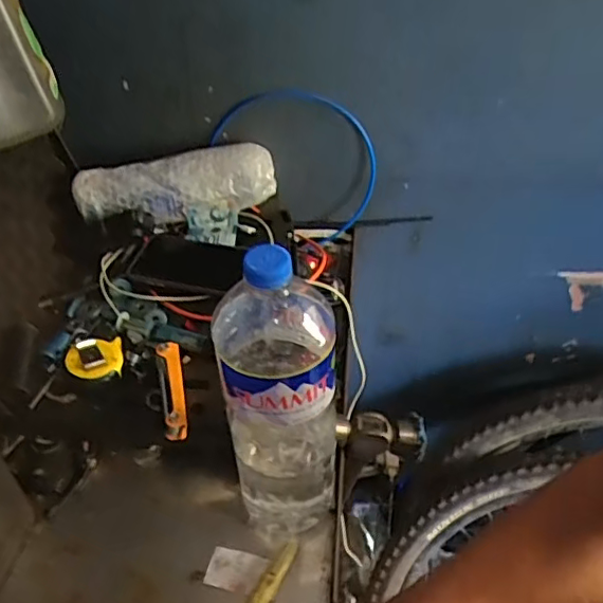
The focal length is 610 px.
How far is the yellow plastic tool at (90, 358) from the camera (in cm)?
64.4
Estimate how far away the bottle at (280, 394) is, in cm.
49.6
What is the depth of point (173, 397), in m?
0.606
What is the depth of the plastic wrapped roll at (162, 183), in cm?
78.3
